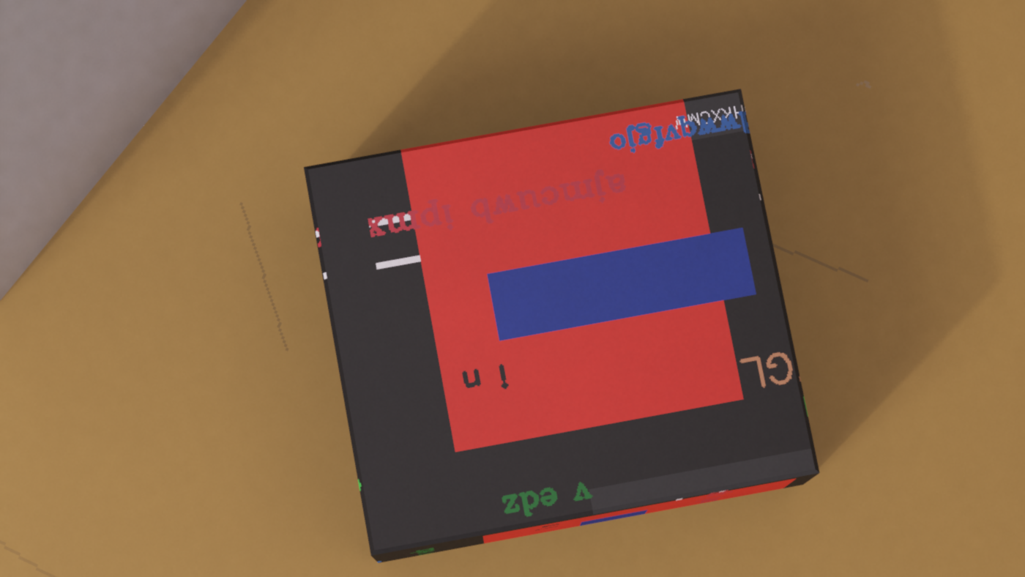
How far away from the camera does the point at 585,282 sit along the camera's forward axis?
455 millimetres

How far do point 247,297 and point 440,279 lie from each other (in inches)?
1.89

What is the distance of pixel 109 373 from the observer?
48.0cm

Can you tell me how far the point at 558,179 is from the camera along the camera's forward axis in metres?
0.459

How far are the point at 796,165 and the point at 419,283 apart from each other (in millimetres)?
85

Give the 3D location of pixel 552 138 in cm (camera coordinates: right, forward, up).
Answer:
(0.8, 46.0, 2.9)

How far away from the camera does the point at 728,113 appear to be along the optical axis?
18.14 inches

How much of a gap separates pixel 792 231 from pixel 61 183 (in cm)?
14.4

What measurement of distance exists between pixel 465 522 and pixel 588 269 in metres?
0.053

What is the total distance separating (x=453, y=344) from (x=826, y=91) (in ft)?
0.318

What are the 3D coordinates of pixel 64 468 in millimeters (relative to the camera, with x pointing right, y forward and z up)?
(-88, 477, -35)

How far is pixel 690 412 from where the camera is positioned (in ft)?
1.481

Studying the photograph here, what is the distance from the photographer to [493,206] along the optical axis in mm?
458

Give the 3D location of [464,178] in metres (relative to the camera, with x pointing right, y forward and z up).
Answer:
(-0.009, 0.459, 0.021)

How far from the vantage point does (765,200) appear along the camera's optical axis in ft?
1.595

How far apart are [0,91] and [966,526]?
0.205m

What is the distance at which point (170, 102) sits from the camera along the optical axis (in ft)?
1.605

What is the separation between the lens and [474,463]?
1.475 ft
